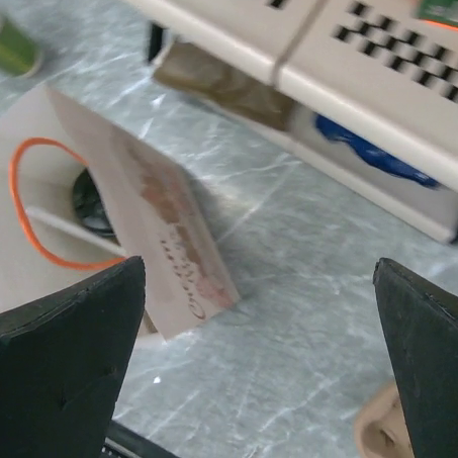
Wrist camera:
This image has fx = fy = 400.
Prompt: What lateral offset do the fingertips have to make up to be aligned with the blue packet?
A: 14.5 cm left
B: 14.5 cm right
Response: B: 14.5 cm right

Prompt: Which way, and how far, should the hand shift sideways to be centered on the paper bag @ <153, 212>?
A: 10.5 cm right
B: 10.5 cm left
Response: B: 10.5 cm left

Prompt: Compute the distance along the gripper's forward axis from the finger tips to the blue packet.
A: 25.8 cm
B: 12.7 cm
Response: A: 25.8 cm

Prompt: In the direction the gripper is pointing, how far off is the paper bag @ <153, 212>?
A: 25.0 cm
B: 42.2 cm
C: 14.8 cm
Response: C: 14.8 cm

